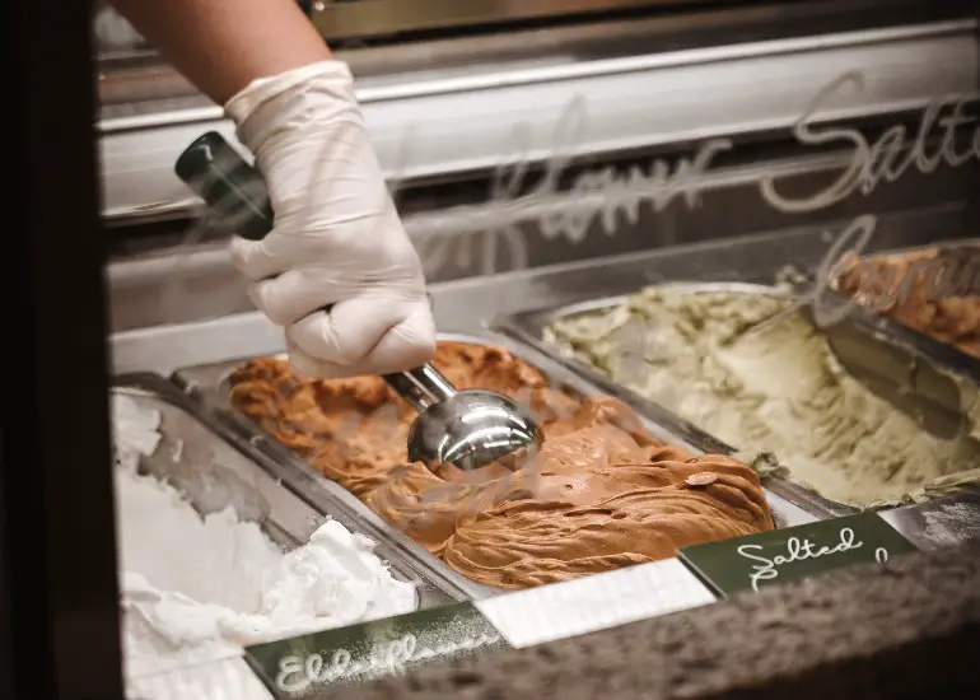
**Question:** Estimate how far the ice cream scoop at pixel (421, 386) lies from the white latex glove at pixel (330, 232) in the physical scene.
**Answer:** 96 mm

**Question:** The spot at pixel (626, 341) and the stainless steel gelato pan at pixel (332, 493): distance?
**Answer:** 261 mm

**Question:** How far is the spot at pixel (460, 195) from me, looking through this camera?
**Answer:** 1141 mm

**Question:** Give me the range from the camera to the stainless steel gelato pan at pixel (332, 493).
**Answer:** 1050 mm

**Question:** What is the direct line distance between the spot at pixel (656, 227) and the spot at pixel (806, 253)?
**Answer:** 98 mm

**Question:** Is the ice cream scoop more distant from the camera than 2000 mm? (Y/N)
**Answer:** N

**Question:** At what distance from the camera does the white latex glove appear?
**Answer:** 1037 mm

